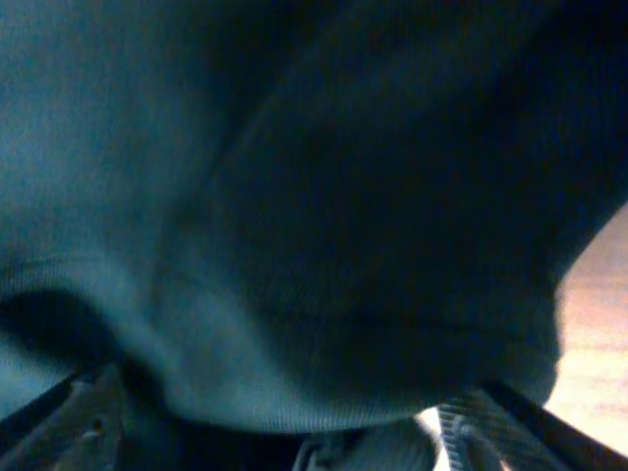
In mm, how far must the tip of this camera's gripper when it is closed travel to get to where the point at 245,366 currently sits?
10

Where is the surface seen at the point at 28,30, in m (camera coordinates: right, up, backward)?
(-0.064, 0.046, -0.088)

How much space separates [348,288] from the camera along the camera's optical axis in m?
0.096

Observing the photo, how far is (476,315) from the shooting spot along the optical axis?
9.9cm

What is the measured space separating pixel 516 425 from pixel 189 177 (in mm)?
80

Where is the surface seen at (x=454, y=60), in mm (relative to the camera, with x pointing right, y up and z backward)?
(28, 35, -86)

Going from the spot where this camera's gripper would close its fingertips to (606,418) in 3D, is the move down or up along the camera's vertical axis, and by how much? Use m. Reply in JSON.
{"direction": "down", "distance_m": 0.018}

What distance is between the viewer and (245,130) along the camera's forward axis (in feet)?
0.306

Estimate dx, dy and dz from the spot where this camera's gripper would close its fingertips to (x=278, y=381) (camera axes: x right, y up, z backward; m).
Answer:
(0.000, 0.001, -0.002)

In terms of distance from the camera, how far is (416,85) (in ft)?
0.289

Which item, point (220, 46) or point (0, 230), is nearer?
point (220, 46)

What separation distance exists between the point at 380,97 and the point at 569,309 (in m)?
0.076

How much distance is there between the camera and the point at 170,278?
10.5 cm

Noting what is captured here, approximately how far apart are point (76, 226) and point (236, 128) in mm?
51

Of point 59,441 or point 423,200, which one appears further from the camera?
point 423,200

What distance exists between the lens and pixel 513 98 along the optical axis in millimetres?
91

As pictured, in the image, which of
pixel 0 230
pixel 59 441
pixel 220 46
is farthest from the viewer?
pixel 0 230

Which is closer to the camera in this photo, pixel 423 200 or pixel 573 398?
pixel 423 200

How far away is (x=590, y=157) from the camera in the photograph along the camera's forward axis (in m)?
0.095

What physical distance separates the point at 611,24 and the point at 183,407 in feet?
0.426

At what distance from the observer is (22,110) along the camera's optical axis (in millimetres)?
95

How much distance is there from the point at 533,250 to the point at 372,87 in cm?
5.4

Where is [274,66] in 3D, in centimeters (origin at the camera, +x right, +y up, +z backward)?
(-0.9, 3.6, -8.8)

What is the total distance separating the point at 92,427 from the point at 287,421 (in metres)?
0.042

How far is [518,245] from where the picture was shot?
0.102m

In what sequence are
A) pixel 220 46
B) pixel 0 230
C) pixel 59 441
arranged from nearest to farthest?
1. pixel 59 441
2. pixel 220 46
3. pixel 0 230

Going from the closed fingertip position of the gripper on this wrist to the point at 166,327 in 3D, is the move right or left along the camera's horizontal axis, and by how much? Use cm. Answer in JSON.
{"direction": "left", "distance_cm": 3.0}
